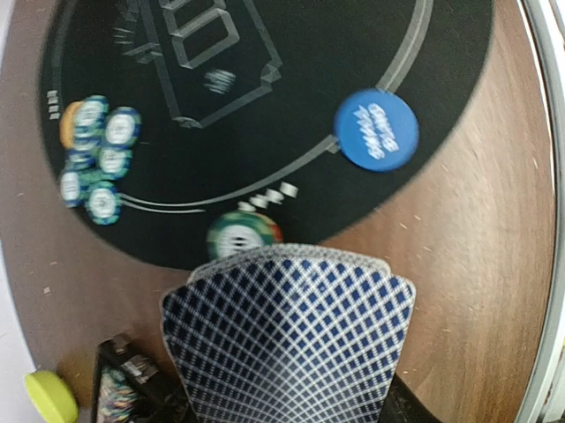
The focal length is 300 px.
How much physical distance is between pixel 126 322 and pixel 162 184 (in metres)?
0.147

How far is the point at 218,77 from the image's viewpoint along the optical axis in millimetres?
191

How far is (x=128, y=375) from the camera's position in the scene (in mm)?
216

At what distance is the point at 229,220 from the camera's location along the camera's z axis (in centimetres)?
16.8

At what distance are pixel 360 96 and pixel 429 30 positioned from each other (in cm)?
6.8

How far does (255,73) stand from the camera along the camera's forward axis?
184 millimetres

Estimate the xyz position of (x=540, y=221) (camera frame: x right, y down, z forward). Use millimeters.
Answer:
(164, 1, 147)

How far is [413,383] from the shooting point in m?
0.184

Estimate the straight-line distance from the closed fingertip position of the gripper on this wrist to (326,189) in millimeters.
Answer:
115

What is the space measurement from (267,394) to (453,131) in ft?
0.556

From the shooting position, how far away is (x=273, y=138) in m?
0.186

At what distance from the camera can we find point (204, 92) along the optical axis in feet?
0.641

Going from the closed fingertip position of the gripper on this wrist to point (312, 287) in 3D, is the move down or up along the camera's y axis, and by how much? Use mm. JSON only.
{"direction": "up", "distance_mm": 38}

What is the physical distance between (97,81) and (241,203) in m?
0.199

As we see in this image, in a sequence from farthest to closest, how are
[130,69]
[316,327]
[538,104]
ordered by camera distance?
[130,69] > [538,104] > [316,327]

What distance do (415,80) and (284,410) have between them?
181 mm

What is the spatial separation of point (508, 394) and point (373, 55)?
0.270 meters

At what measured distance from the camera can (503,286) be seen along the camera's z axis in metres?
0.159

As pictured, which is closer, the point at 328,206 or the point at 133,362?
the point at 328,206

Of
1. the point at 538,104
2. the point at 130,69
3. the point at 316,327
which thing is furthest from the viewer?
the point at 130,69

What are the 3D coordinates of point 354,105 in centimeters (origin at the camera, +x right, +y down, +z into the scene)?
(3.8, -7.0, 16.8)

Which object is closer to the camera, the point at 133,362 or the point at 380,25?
the point at 380,25

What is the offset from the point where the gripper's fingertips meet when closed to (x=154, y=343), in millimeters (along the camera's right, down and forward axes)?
(-129, 64, 150)

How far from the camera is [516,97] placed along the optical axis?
0.142 meters

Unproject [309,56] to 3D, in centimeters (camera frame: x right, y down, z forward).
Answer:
(1.2, -10.6, 17.3)

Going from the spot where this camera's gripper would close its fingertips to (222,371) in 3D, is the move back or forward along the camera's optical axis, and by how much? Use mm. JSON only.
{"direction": "back", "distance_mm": 34}

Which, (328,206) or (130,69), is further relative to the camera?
(130,69)
